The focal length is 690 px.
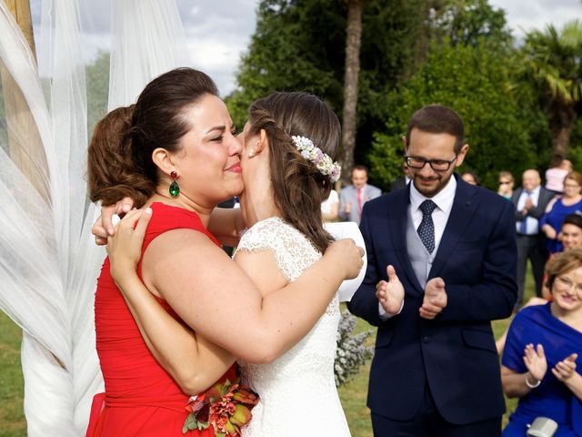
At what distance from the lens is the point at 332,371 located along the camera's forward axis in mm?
2391

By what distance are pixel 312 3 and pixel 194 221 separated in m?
29.0

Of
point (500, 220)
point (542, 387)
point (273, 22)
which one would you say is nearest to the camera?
point (500, 220)

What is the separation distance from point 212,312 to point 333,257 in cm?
49

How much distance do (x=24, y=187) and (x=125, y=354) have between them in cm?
83

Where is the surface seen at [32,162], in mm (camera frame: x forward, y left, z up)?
(2588, 964, 208)

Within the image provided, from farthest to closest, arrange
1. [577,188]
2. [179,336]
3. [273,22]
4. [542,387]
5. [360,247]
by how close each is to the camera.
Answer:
1. [273,22]
2. [577,188]
3. [542,387]
4. [360,247]
5. [179,336]

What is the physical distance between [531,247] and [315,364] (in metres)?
9.16

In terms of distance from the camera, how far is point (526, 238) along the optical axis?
419 inches

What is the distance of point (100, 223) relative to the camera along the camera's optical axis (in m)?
2.19

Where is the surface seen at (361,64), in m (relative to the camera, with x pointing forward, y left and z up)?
(31.75, -3.22, 7.05)

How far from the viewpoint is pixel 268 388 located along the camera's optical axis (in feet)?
7.34

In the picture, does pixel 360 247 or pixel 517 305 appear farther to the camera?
pixel 517 305

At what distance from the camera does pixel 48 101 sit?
271 cm

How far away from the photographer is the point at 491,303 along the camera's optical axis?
10.6 feet

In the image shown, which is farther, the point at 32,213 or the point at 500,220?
the point at 500,220

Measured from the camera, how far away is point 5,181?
2459 mm

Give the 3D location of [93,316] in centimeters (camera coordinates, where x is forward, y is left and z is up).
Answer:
(279, 80, -39)

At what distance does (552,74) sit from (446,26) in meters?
15.5

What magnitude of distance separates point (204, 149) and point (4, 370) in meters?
6.55

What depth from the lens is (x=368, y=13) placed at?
30.4m

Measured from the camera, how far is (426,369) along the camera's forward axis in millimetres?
3281

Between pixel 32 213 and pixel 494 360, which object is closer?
pixel 32 213
